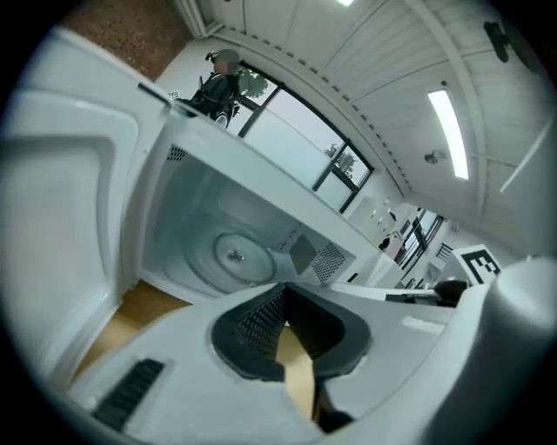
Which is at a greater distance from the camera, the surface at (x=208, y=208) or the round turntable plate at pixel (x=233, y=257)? the surface at (x=208, y=208)
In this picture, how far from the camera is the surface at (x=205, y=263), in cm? 22.5 centimetres
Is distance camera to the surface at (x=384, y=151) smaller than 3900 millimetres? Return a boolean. true
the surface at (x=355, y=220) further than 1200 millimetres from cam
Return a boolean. true
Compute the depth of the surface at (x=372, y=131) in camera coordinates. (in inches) 74.3 inches
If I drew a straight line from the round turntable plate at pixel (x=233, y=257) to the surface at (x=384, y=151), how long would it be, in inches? 123.5 inches
